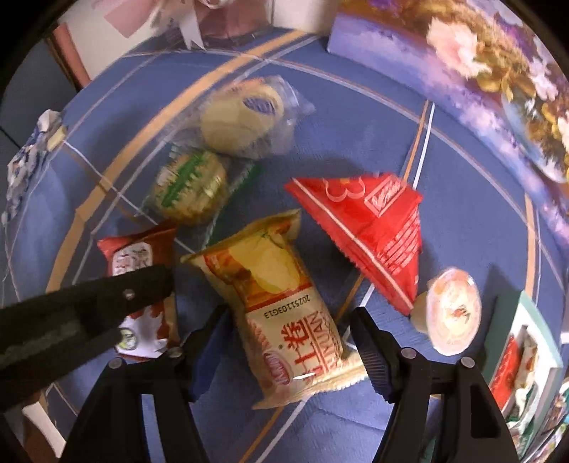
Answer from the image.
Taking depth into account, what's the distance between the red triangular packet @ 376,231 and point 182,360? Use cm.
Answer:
About 9.0 cm
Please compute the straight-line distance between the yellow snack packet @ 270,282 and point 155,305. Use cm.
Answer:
About 6.4 cm
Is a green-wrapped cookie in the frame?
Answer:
Yep
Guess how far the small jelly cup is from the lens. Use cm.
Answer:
About 8.8 cm
